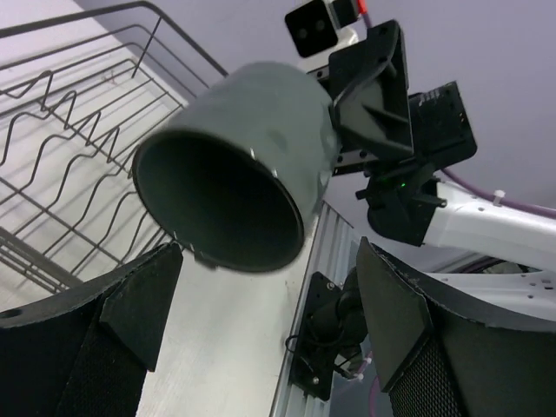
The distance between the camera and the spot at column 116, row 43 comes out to 568 mm.
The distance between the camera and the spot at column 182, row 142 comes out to 197 mm.
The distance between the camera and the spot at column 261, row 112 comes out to 168 mm.
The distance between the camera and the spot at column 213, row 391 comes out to 388 mm.
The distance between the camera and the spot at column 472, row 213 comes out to 332 mm.
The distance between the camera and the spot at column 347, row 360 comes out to 523 mm.
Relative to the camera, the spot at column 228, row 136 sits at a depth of 153 mm.
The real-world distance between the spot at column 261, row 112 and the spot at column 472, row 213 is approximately 262 mm.
